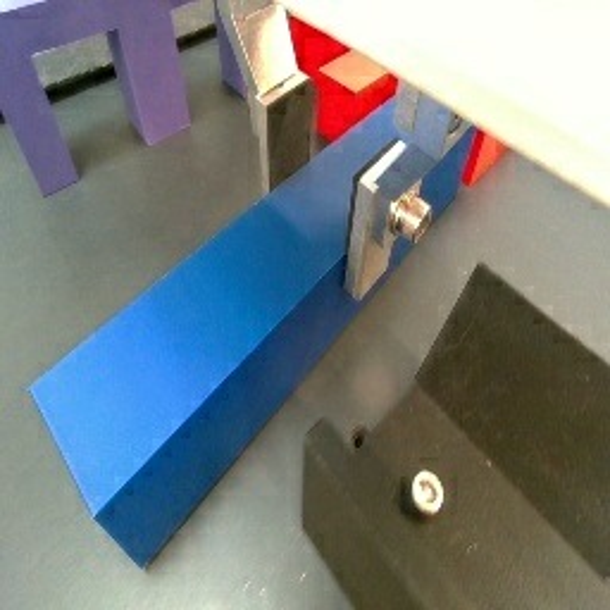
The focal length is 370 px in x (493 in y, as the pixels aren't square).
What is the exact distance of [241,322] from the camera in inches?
5.01

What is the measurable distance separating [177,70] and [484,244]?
190mm

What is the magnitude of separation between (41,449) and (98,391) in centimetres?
4.3

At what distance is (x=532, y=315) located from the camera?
0.12m

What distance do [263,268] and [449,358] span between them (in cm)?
7.2

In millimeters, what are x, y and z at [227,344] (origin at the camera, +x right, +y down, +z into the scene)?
(-23, 9, 123)

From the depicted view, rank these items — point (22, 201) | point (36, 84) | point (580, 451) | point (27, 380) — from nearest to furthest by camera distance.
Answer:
point (580, 451) → point (27, 380) → point (36, 84) → point (22, 201)

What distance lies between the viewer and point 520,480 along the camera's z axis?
119 millimetres

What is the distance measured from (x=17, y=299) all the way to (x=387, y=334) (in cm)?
16.6

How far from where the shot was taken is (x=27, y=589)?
0.363 feet

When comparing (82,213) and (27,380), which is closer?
(27,380)

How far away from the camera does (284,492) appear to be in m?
0.13

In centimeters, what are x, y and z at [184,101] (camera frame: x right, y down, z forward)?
(-7.1, -9.8, 23.4)

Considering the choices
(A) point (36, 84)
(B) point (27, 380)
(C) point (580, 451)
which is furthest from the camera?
(A) point (36, 84)

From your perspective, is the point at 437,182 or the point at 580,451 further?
the point at 437,182

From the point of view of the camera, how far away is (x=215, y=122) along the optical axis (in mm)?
247

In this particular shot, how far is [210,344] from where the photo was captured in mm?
122

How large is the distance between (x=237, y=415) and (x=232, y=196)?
10.6 centimetres

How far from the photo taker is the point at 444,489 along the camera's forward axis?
12.0 cm

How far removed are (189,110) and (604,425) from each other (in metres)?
0.25

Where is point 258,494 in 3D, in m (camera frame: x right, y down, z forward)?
(-0.013, 0.047, 0.125)

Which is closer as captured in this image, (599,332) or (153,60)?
(599,332)

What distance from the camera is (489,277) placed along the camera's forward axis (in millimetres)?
126
